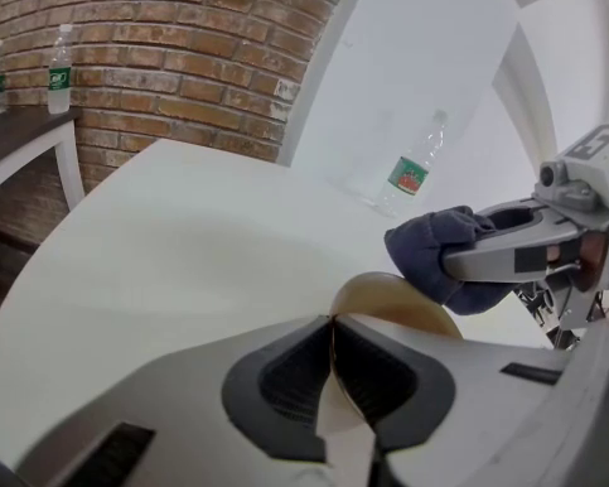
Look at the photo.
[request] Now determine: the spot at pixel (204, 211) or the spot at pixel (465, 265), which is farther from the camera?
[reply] spot at pixel (204, 211)
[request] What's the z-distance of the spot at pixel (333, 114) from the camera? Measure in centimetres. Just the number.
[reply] 29.7
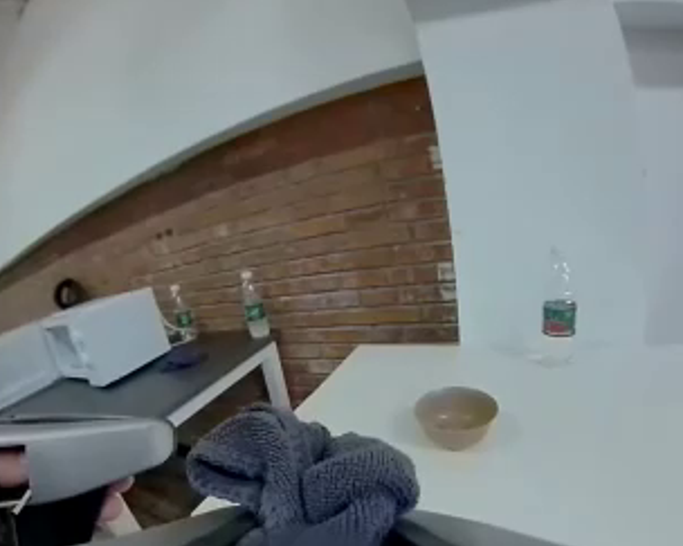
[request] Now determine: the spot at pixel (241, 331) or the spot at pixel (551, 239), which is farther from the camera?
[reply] spot at pixel (241, 331)
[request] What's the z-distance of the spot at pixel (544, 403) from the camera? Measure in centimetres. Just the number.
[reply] 46.0
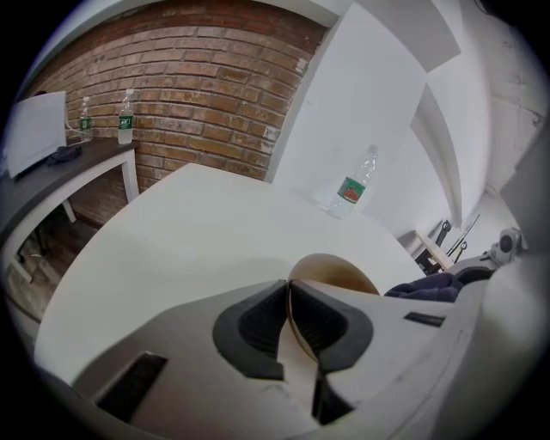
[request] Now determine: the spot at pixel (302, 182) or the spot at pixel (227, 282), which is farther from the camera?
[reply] spot at pixel (302, 182)
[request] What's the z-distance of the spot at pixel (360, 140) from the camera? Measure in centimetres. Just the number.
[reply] 32.9
